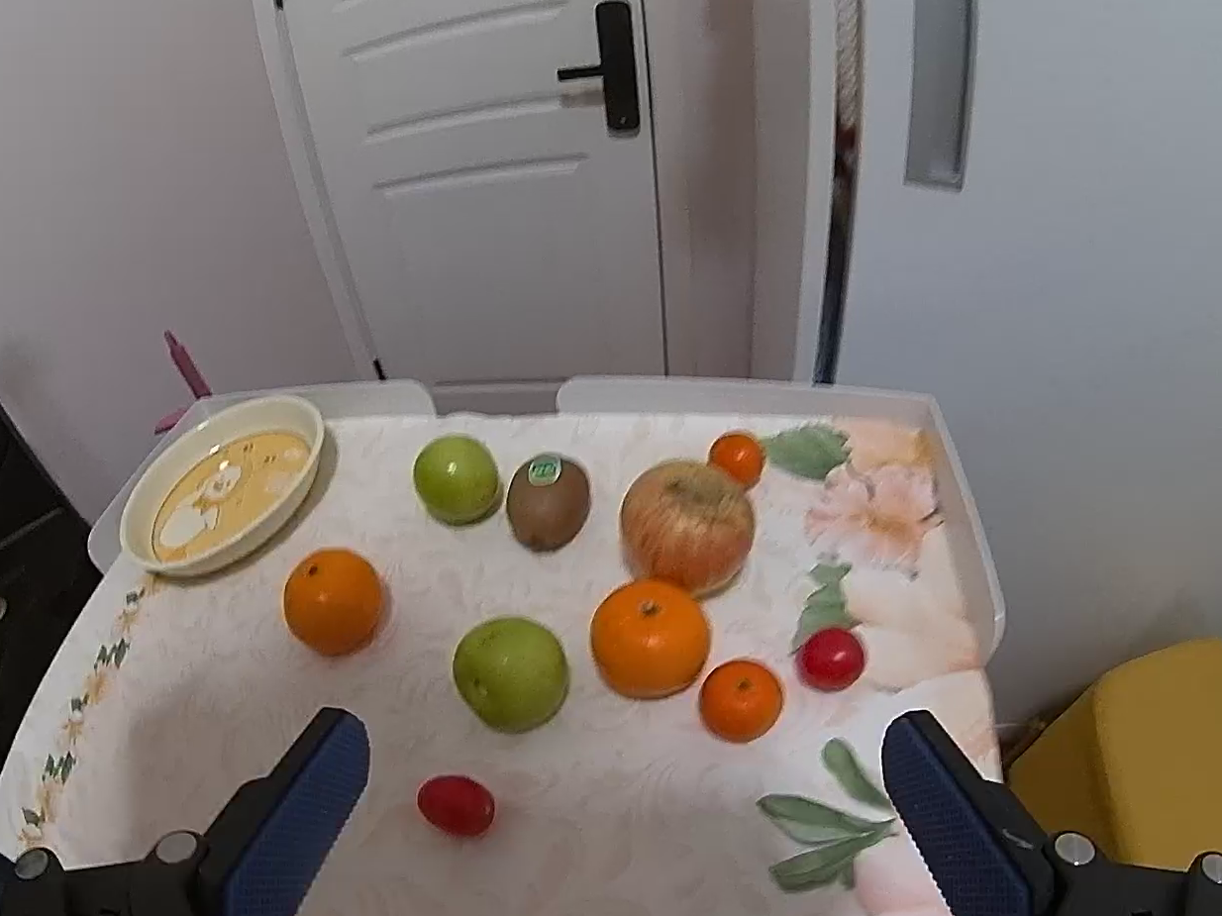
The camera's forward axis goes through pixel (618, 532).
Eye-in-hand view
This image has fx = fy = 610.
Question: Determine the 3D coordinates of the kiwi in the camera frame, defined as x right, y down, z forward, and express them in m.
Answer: [-0.043, -0.025, 0.347]

